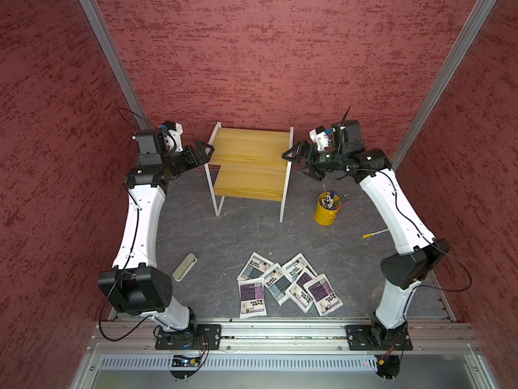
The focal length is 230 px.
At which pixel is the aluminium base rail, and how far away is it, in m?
(309, 337), 0.766 m
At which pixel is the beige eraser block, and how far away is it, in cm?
(186, 265), 87.2 cm
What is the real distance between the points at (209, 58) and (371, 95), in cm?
64.4
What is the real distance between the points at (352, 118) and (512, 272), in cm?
73.4
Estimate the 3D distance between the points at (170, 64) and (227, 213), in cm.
62.5
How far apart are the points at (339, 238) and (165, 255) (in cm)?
71.6
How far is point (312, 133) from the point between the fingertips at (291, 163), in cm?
11.2
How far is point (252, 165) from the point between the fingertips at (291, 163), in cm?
13.9
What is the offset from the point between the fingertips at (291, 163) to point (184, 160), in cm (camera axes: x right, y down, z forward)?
-31.1, 0.4, -8.0
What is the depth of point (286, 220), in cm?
104.1
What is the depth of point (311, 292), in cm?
82.3
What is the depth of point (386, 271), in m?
0.541
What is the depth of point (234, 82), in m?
0.904
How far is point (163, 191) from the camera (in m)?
0.544
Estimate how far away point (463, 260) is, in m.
0.803
